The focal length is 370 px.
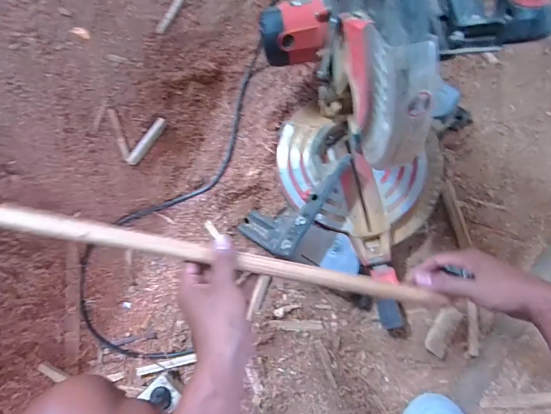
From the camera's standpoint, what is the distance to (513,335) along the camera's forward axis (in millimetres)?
726

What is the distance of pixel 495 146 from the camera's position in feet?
2.453

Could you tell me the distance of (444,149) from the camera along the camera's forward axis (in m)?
0.743

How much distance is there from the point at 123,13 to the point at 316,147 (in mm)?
542

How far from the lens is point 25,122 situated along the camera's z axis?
0.747 m

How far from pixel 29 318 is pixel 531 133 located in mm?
1037

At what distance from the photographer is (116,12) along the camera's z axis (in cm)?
81.6

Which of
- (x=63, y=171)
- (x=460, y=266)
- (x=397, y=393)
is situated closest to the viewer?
(x=460, y=266)

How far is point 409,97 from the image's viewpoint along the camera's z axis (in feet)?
1.169

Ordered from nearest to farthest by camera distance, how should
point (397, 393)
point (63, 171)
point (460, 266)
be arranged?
point (460, 266), point (397, 393), point (63, 171)

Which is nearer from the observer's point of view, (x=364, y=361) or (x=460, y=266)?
(x=460, y=266)

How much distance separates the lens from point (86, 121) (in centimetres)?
75.4

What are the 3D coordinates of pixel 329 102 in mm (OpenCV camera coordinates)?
(95, -182, 644)

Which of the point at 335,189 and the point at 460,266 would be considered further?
the point at 335,189

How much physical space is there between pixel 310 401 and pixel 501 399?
0.339 meters

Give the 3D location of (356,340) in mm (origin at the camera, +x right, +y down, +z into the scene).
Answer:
(149, 246, 685)

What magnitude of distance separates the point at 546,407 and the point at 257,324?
0.537m

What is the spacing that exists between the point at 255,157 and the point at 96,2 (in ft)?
1.680

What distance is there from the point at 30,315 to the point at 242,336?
1.734 feet

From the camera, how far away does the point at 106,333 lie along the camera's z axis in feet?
2.255

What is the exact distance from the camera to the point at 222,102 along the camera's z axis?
76.8 centimetres

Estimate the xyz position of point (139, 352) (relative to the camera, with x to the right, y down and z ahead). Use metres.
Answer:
(-0.252, 0.270, 0.682)
